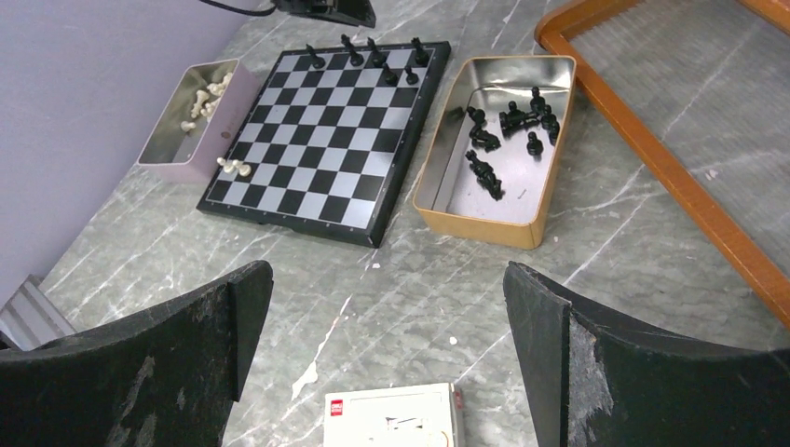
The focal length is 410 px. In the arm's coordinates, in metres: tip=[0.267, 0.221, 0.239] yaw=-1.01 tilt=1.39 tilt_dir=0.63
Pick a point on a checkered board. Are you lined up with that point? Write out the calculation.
Checkered board: pixel (327, 137)
Going straight down, the gripper lands at: (490, 370)
Error right in the image ≈ -0.172 m
Error up in the image ≈ 0.285 m
Image right, in the arm's axes = (cos(yaw), sin(yaw)) = (cos(-1.01), sin(-1.01)) = (0.532, -0.847)
Image up, in the arm's axes = (-sin(yaw), cos(yaw)) = (0.847, 0.532)
Move = error right × image right + error up × image up = -0.172 × (0.532, -0.847) + 0.285 × (0.847, 0.532) = (0.150, 0.297) m
Goal = tip + move = (0.267, 0.221) + (0.150, 0.297) = (0.417, 0.518) m
Length of the move = √(0.150² + 0.297²) = 0.333 m
Lined up (within 0.02 m)? 0.333 ≥ 0.02, so no
